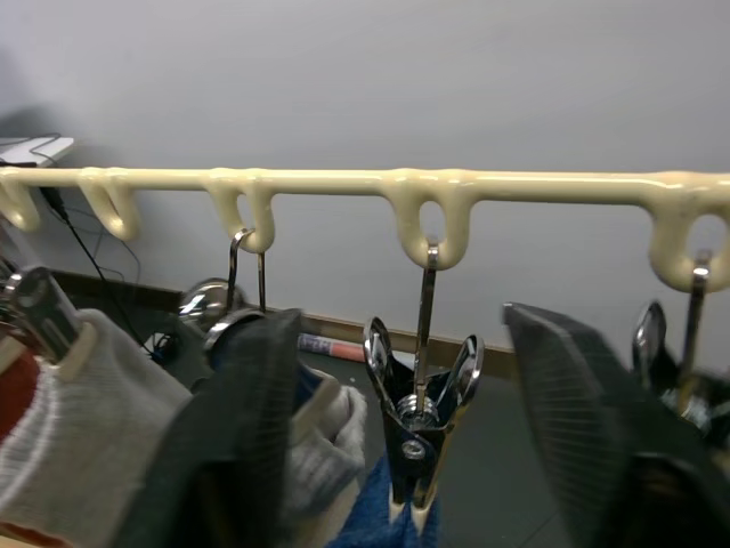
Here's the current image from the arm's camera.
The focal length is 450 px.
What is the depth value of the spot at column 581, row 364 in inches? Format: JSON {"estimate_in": 3.0}
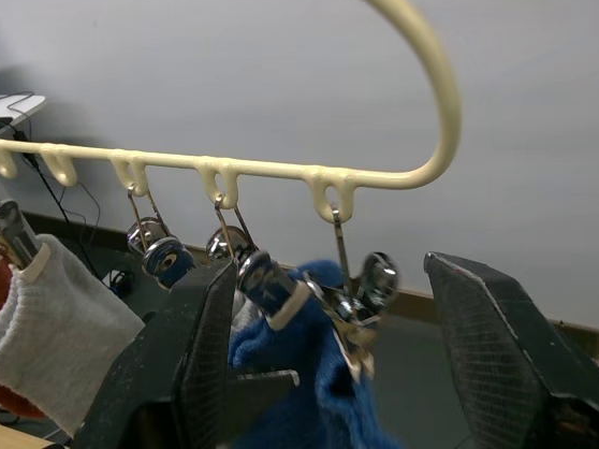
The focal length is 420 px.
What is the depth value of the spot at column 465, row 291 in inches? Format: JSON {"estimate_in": 3.4}
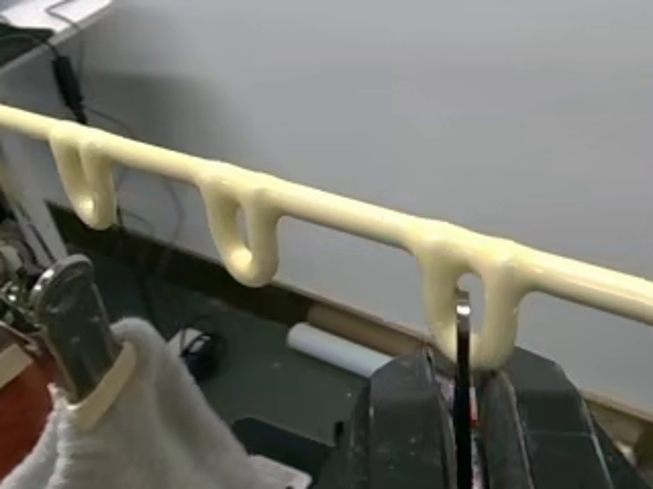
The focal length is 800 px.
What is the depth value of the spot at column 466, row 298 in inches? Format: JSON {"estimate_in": 3.5}
